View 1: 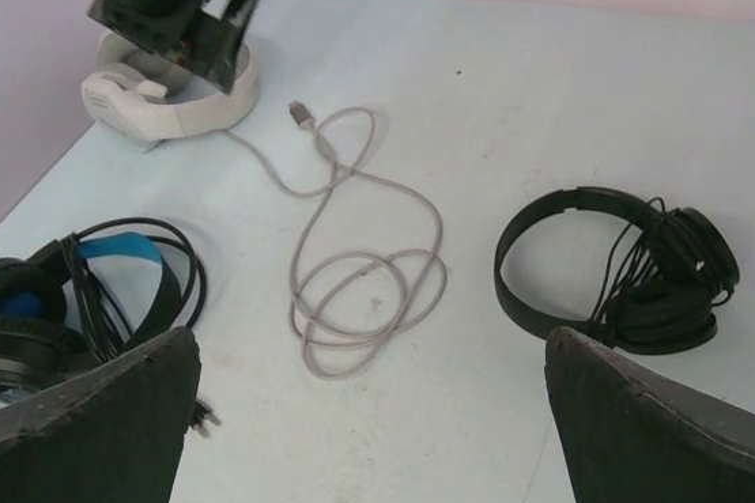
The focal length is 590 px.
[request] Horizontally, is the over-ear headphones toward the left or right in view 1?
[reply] right
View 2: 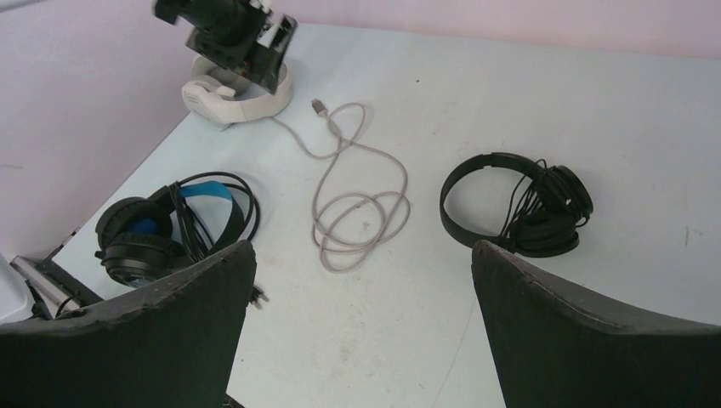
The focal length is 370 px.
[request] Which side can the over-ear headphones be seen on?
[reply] right
